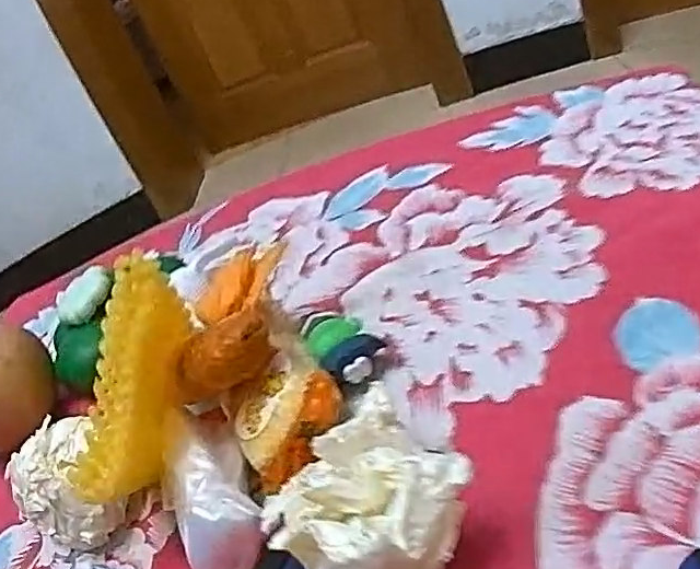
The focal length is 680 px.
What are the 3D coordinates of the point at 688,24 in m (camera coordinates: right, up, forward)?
(0.978, 0.838, 1.761)

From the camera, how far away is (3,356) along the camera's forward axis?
326 mm

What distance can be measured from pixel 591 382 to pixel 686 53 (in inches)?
69.53

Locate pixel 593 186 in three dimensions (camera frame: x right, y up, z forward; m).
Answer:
(0.116, 0.050, 0.309)

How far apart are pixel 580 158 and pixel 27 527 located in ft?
1.111

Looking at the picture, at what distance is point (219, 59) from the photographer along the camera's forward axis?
2.055 metres

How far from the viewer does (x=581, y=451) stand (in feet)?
0.651

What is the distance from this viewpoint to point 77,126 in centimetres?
183.1

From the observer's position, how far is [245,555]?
0.205 meters

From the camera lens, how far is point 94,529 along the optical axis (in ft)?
0.807

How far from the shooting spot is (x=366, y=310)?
0.300 metres

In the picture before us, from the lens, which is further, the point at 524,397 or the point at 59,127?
the point at 59,127

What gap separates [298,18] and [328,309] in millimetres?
1832

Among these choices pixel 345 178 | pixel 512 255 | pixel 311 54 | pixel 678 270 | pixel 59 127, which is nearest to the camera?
pixel 678 270

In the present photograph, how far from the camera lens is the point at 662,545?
0.162m

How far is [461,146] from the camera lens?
1.290 ft

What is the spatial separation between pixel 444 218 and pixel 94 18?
1764 mm

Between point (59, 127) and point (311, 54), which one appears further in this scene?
point (311, 54)

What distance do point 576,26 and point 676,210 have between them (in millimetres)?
1664

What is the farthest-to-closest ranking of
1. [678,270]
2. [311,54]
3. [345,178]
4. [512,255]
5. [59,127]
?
[311,54], [59,127], [345,178], [512,255], [678,270]

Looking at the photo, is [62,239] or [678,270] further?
[62,239]

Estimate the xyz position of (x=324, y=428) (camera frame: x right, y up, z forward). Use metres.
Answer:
(-0.009, -0.049, 0.226)

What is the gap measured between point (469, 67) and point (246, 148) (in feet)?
2.590
